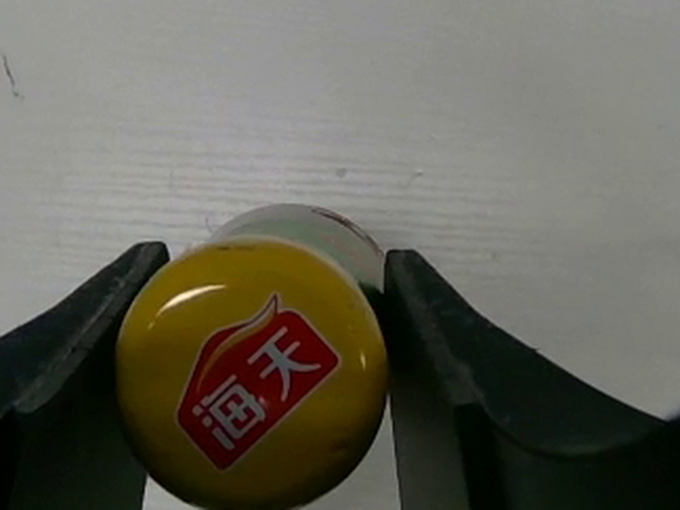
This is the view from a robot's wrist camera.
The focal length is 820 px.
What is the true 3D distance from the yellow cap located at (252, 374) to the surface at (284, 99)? roughly 19.8 cm
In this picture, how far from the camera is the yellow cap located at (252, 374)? roughly 9.8 cm
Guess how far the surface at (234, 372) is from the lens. roughly 9.8 cm
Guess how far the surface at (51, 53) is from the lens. roughly 28.2 cm
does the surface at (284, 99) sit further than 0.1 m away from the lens yes
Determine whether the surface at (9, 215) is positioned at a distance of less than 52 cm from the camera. yes
